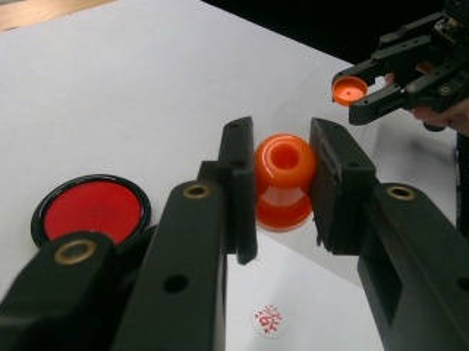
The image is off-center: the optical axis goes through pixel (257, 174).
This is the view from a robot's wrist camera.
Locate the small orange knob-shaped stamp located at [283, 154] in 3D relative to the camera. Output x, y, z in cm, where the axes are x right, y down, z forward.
(0.8, -0.7, 10.2)

